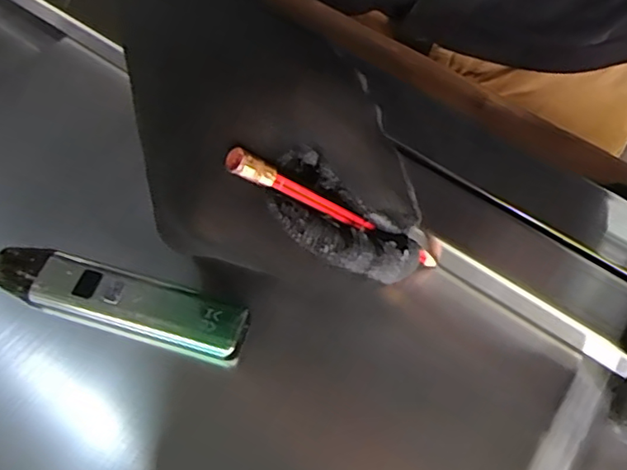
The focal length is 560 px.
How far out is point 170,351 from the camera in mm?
235

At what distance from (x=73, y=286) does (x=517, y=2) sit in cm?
30.3

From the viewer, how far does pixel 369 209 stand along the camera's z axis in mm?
202

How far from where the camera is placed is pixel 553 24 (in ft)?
1.174

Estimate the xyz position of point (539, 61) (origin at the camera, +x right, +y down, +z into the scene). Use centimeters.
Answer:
(16.0, -12.3, 38.5)

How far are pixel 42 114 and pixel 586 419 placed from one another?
309 mm

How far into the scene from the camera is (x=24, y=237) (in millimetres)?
272

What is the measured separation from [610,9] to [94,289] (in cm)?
33.9

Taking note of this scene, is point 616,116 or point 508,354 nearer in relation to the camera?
point 508,354

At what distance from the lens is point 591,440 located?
0.230 metres

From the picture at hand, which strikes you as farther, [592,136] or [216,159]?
[592,136]

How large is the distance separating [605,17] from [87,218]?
0.331 m

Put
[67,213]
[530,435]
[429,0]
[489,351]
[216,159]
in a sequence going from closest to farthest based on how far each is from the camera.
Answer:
[216,159] < [530,435] < [489,351] < [67,213] < [429,0]

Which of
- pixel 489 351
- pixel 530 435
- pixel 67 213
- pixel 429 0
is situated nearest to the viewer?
pixel 530 435

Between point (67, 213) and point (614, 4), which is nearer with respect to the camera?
point (67, 213)

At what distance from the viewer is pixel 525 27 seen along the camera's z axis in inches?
14.33

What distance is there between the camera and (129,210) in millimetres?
284

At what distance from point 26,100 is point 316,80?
0.696 feet

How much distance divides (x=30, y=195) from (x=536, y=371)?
250mm

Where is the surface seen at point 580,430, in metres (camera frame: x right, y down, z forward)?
(0.114, 0.083, 0.231)

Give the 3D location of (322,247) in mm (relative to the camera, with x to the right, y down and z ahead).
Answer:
(3, 4, 184)

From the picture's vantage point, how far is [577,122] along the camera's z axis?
16.27 inches

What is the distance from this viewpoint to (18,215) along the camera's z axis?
27.7 centimetres
